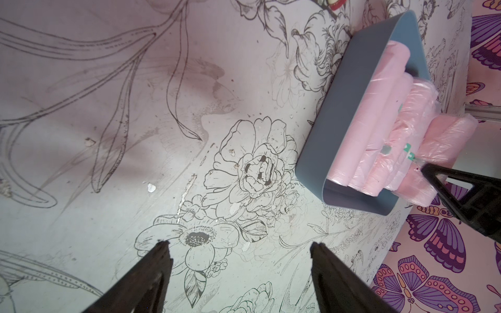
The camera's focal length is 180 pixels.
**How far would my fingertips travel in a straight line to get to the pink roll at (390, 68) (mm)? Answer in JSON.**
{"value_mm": 191}

